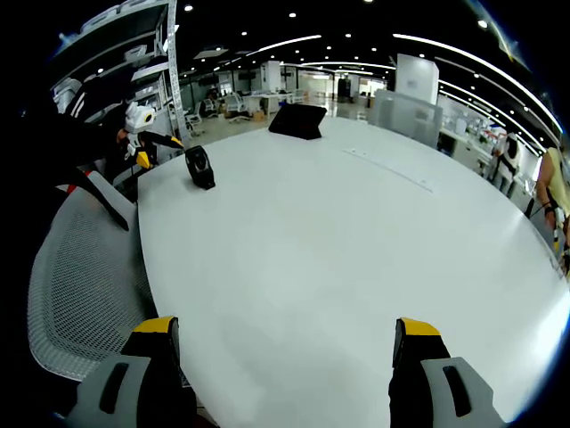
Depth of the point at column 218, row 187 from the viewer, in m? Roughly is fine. 0.38 metres.
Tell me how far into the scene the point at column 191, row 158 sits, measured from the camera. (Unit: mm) 376 millimetres.
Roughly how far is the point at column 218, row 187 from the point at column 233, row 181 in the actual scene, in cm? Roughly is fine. 4 centimetres.
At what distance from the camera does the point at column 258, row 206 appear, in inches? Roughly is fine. 13 inches.
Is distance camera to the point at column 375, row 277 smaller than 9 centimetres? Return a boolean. False
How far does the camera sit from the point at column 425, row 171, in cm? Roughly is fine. 44 centimetres.
